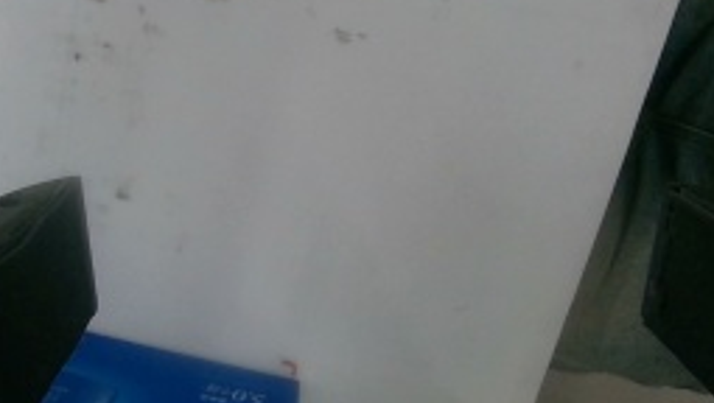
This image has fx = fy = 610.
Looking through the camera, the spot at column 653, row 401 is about 117.9 centimetres away.
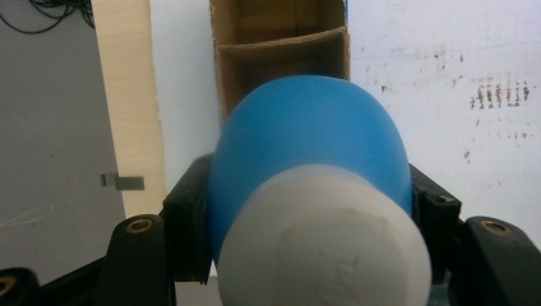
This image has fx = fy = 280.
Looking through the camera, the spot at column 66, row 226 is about 115.4 centimetres away.
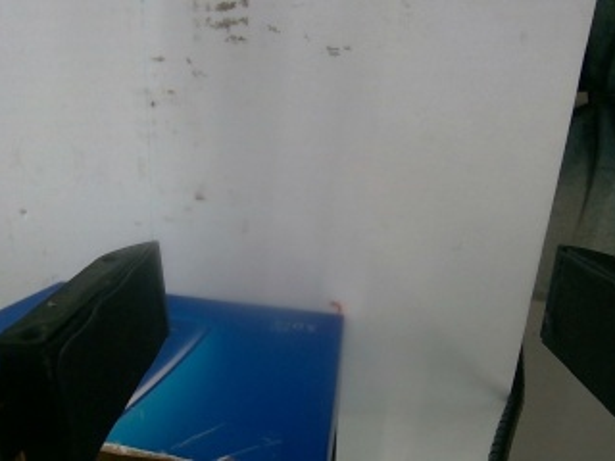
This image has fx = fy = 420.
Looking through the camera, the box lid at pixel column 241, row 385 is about 23.9 centimetres away.
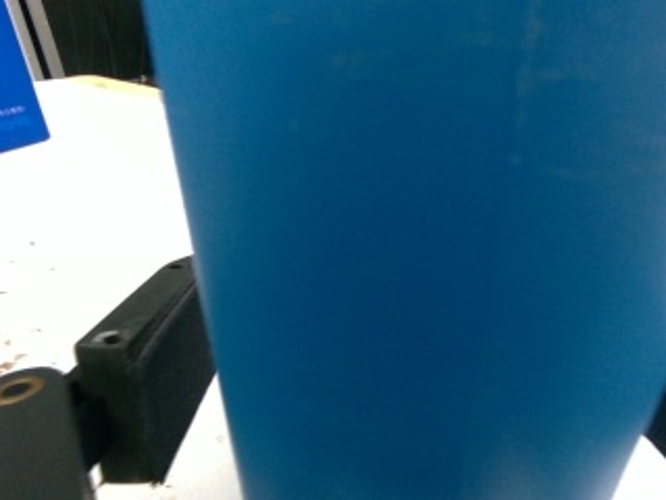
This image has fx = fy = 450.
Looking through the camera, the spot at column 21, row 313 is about 19.3 centimetres away.
